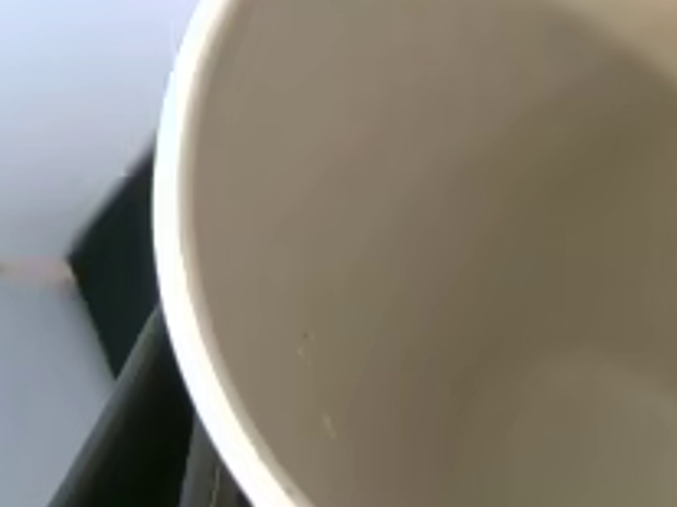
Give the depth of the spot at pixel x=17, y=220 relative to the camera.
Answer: That's 565 millimeters.
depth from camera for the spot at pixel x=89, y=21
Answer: Estimated at 482 millimeters.
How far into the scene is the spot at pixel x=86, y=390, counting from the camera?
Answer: Maybe 571 millimeters.
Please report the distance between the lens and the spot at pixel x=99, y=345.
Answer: Approximately 589 millimeters.
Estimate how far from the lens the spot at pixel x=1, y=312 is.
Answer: I'd say 575 millimeters.
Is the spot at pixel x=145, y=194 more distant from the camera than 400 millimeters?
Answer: yes
